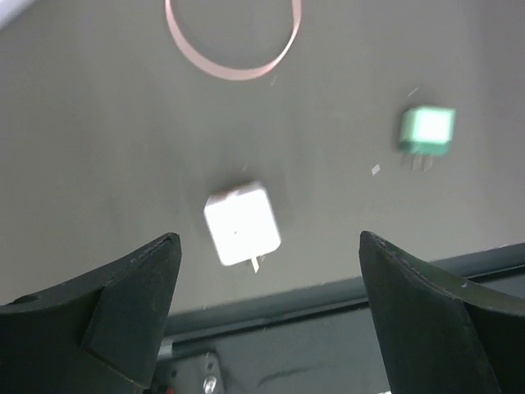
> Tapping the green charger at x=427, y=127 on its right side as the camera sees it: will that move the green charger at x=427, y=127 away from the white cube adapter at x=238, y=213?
no
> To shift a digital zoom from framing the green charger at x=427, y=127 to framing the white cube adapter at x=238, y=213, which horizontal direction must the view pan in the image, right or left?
left
